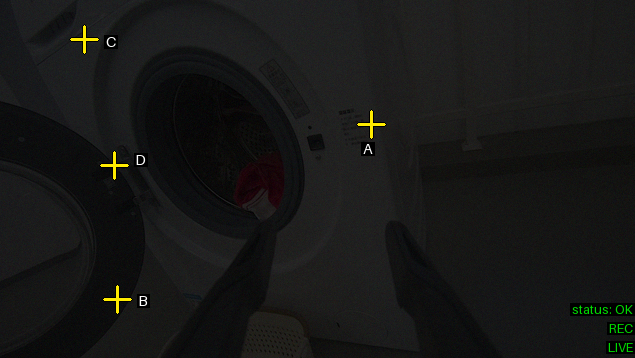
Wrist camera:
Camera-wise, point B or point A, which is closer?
The nearer one is point A.
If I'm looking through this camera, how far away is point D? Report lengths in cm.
That's 50.0 cm.
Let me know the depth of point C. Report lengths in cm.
The depth is 40.2 cm.
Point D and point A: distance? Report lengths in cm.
47.2 cm
